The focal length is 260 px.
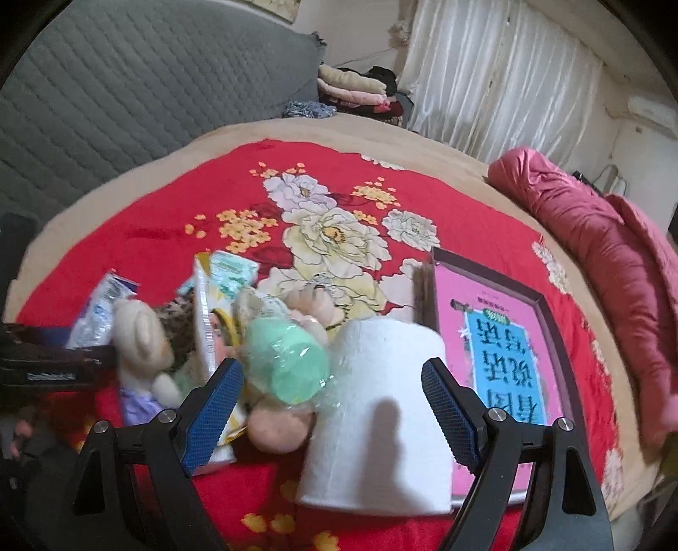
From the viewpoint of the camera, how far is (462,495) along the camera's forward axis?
5.52 inches

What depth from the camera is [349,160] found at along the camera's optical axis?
1.972 ft

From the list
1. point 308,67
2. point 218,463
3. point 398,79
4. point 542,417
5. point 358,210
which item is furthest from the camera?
point 398,79

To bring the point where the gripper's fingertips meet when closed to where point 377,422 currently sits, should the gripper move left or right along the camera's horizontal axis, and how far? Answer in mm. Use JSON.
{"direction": "right", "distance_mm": 20}

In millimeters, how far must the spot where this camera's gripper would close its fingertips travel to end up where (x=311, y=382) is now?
21

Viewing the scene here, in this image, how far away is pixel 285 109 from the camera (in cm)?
112.0

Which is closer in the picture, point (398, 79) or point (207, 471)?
point (207, 471)

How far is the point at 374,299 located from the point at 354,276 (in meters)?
0.040

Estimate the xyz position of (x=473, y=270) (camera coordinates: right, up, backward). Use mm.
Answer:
(198, 29, -336)

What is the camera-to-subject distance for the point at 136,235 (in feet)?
0.914

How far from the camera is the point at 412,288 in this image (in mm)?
310

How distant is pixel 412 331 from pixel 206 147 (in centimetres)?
70.4

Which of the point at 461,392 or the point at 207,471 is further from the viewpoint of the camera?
the point at 207,471

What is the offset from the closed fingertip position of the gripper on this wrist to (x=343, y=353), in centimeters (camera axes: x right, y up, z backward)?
(0.5, -0.3, -3.4)

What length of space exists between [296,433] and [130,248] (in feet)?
0.991

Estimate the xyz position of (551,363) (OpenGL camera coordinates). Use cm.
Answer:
(30.3, -10.3, -26.2)

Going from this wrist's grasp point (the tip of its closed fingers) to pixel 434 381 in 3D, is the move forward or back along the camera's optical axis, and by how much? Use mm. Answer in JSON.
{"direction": "back", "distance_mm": 32}

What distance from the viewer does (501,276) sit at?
1.086ft

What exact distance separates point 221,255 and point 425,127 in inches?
108.30

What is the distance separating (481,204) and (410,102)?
2.124 m

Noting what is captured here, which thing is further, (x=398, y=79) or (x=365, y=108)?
(x=398, y=79)

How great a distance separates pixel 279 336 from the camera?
13.5cm

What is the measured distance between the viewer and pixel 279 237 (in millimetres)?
335

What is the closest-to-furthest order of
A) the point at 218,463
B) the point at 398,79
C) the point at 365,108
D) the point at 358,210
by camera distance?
the point at 218,463 < the point at 358,210 < the point at 365,108 < the point at 398,79

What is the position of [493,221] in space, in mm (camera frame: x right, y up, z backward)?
(391, 169, -545)

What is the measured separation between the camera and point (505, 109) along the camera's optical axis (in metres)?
1.744

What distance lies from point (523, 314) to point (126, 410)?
0.467 m
